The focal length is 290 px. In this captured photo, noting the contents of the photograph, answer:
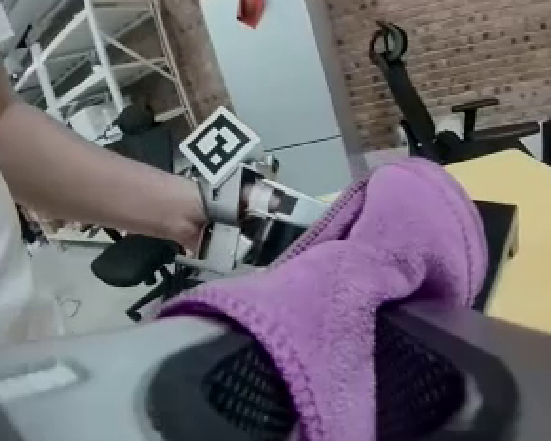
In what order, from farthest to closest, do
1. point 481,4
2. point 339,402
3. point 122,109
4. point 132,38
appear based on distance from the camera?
point 132,38, point 122,109, point 481,4, point 339,402

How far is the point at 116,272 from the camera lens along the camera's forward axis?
1.30m

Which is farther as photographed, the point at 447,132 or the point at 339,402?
the point at 447,132

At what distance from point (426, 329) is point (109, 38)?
200.6 cm

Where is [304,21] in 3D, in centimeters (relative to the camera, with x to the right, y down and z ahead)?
(9.2, -79.0, 97.8)

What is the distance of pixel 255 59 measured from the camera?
1.14m

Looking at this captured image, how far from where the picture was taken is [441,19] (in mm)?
1142

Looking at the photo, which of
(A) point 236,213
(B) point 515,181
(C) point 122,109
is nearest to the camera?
(A) point 236,213

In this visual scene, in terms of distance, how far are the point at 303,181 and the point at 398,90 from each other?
25.40 inches

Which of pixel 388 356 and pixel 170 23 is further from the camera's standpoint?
pixel 170 23

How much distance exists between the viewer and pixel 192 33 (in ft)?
5.67

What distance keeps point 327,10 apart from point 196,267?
1657 mm

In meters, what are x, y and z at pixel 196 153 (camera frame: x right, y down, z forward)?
(-0.077, -0.063, 0.275)

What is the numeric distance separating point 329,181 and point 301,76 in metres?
0.50

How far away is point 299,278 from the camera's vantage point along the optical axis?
103 millimetres

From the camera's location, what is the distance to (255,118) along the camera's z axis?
128.9 cm

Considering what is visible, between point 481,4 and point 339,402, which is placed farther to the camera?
point 481,4

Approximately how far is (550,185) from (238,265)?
21.50 inches

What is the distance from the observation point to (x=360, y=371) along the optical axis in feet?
0.32

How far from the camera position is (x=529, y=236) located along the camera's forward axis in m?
0.33

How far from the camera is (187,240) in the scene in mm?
291

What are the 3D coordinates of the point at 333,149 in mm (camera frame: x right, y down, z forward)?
(254, -314, 1235)
